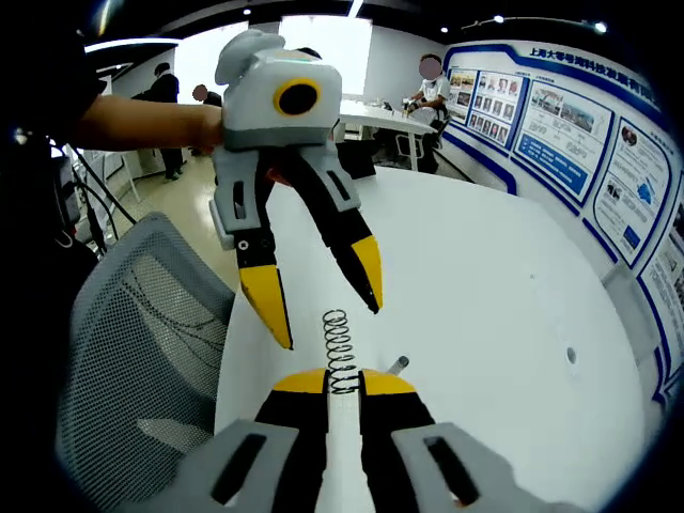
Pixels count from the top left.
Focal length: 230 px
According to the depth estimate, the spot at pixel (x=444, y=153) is 3.509 metres from the camera.
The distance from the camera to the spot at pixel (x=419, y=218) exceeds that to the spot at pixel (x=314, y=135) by 0.345 metres.
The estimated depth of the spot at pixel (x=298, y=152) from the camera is 0.143 metres.
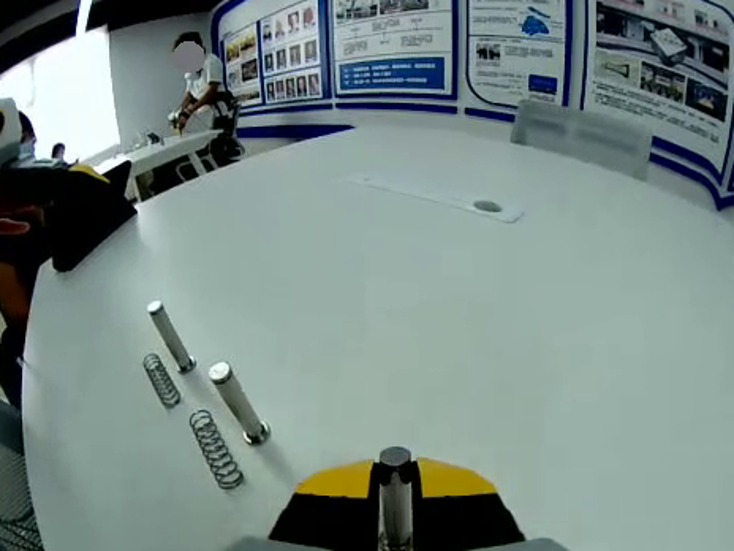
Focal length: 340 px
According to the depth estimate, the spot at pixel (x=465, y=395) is 0.188 metres from the camera.
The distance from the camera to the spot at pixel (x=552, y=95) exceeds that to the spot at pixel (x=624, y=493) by 1.450 metres.
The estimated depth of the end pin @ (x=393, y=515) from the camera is 0.108 metres.
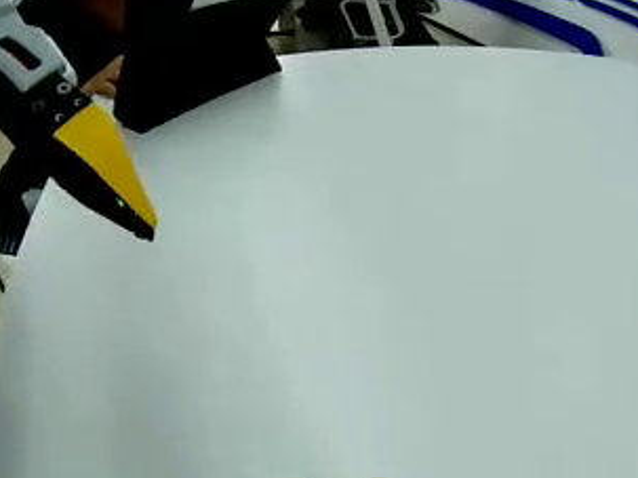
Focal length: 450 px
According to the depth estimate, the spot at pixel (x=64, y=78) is 0.132 metres from the camera.
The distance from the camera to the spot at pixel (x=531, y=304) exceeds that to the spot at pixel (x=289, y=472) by 0.070 metres.
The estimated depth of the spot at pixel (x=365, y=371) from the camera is 0.217 metres.
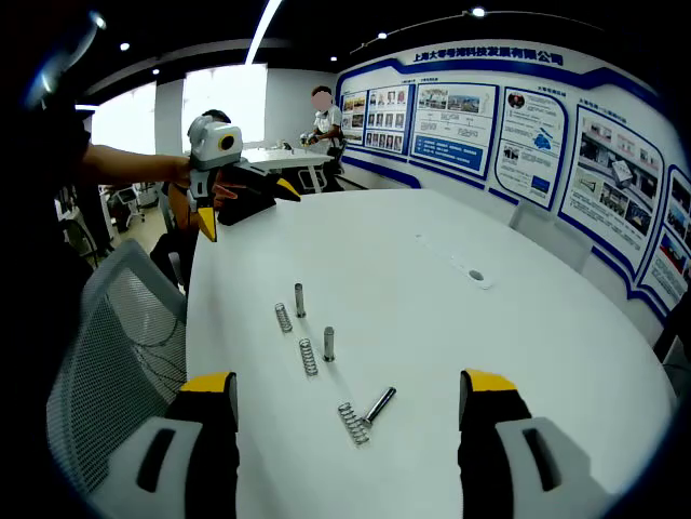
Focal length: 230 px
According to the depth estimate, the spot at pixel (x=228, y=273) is 0.422 metres from the camera.
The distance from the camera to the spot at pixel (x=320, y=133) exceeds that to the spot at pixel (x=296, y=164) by 0.448 metres.
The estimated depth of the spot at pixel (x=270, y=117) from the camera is 3.579 metres.
